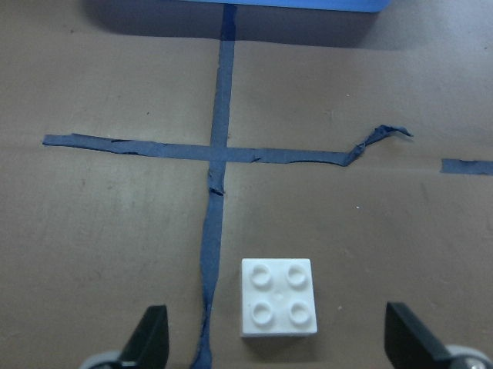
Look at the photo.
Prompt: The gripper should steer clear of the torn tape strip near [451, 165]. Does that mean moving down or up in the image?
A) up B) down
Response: B)

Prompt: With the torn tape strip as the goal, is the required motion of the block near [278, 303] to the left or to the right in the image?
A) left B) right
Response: B)

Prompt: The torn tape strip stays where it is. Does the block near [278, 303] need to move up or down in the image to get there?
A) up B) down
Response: A)

